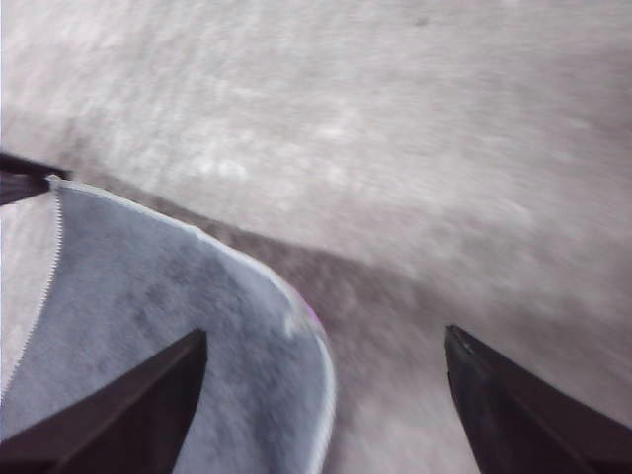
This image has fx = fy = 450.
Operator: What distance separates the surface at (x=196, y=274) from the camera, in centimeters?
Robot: Looks like 23.3 centimeters.
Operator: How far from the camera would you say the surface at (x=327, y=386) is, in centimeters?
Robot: Its depth is about 17.4 centimeters.
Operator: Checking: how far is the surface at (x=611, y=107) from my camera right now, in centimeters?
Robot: 14.8 centimeters, roughly.
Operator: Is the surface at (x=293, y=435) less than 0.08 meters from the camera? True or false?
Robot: False
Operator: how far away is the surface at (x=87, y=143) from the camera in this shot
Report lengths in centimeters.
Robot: Close to 34.1 centimeters.
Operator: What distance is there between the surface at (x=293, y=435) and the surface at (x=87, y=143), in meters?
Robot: Roughly 0.278 meters in a straight line.
